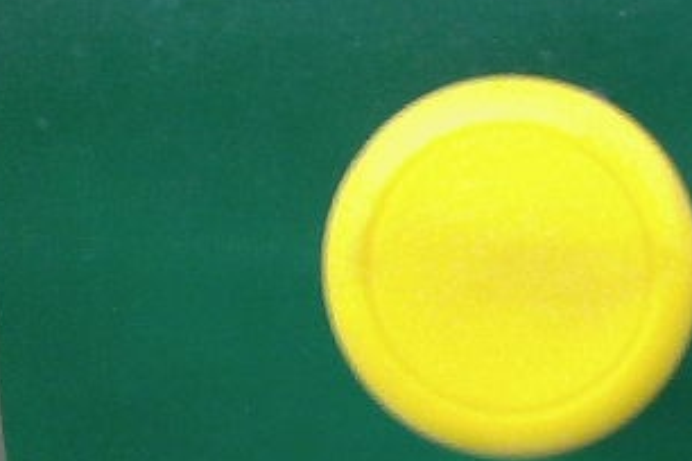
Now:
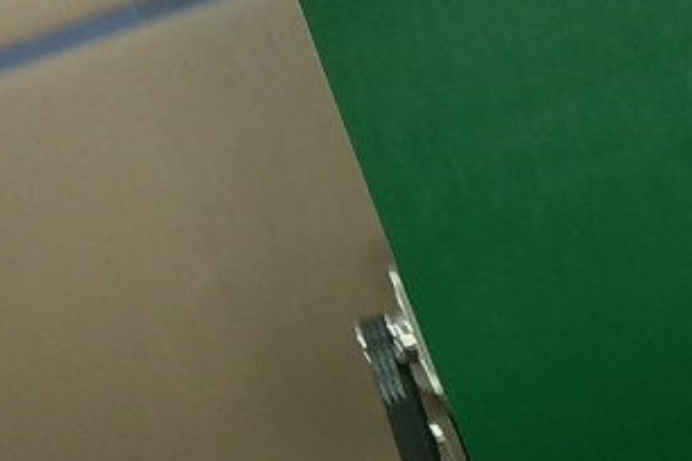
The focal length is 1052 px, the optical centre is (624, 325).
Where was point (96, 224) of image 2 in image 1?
out of view
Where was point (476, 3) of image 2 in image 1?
[342, 82]
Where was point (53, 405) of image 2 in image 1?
out of view
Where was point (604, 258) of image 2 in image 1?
out of view
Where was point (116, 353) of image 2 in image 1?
out of view
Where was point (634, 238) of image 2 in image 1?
out of view
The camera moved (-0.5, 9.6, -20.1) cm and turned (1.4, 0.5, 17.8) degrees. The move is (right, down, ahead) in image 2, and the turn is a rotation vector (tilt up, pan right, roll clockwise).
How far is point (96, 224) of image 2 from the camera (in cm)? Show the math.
Same point in image 1: out of view, so can't triangulate
Depth: about 44.1 cm
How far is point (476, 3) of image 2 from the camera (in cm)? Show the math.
Same point in image 1: (342, 82)
Lens distortion: small
With the camera's turn undone = (342, 82) rotated by (-1.4, -0.5, -17.8) degrees = (277, 207)
Parallax in y = 207 - 3 = 204 px
Pixels from centre = 207 - 325 = -118 px
Depth = (focal length * move down - pixels from centre * move ahead) / parallax = (1052 * 9.6 - (-118) * (-20.1)) / 204 = (10099.2 - 2371.8) / 204 = 7727.4 / 204 = 37.9 cm
